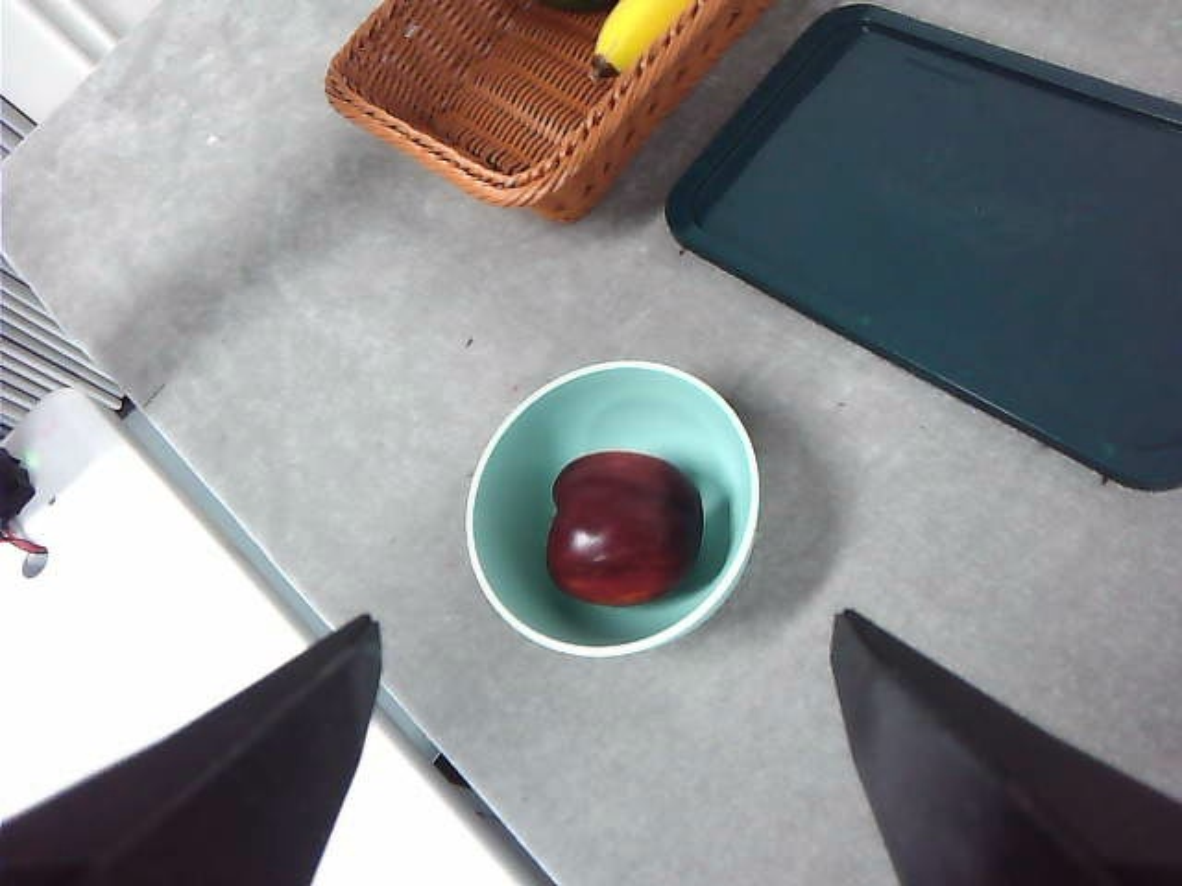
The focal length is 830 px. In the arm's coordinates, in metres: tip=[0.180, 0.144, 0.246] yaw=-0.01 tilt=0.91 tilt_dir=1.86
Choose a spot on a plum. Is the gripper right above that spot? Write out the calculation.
Plum: at (623, 528)
Where the gripper would land: (815, 789)
Gap right in the picture ≈ -0.056 m
Gap up in the picture ≈ 0.088 m
Picture right, in the arm's axes = (cos(yaw), sin(yaw)) = (cos(-0.01), sin(-0.01)) = (1.000, -0.010)
Picture up, in the arm's axes = (-sin(yaw), cos(yaw)) = (0.010, 1.000)
Move = gap right × picture right + gap up × picture up = -0.056 × (1.000, -0.010) + 0.088 × (0.010, 1.000) = (-0.055, 0.089) m
Target = tip + move = (0.180, 0.144) + (-0.055, 0.089) = (0.125, 0.233) m
Distance to move = √((-0.055)² + 0.089²) = 0.105 m
Lined up (within 0.02 m)? 0.105 ≥ 0.02, so no
